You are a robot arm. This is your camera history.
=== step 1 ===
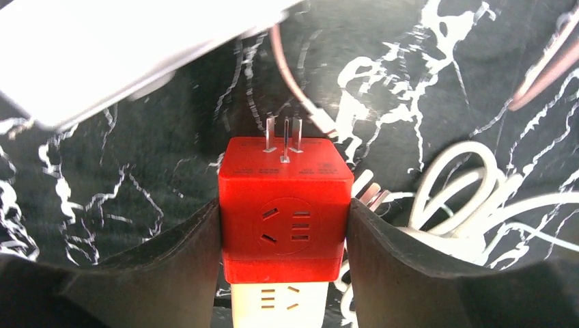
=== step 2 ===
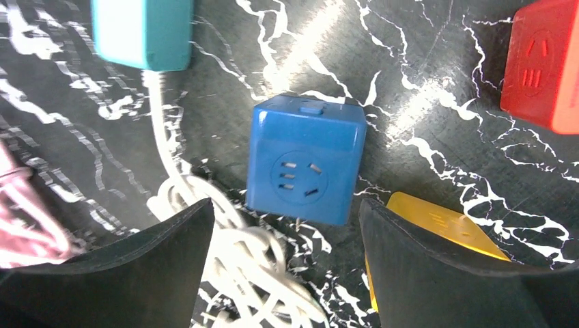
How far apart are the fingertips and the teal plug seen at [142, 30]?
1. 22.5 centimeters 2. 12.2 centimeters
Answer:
2.
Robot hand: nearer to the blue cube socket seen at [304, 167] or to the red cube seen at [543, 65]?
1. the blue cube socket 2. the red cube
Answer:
1.
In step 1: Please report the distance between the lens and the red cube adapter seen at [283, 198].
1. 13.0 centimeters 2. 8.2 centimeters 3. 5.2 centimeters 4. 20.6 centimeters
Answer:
1.
